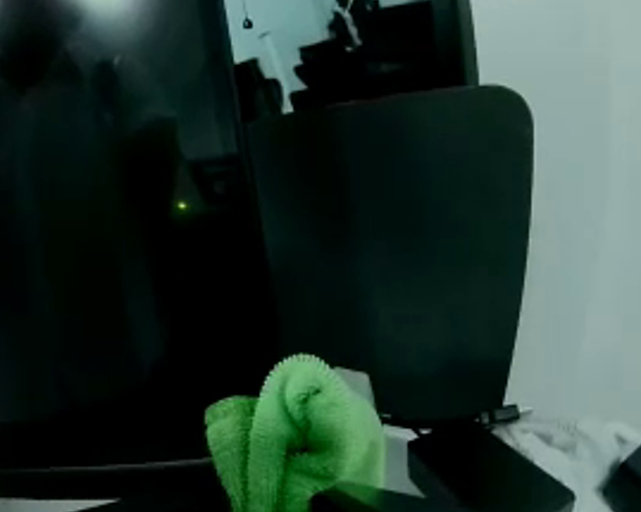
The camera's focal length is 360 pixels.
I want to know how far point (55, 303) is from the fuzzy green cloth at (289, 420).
About 10.3 cm
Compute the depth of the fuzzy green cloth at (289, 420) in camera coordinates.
About 9.0 cm
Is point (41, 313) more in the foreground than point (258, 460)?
No
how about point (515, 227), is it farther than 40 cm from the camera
No
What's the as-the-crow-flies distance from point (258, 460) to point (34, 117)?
About 14.4 cm
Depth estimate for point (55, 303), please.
About 11.8 cm
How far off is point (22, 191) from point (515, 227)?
About 23.6 cm
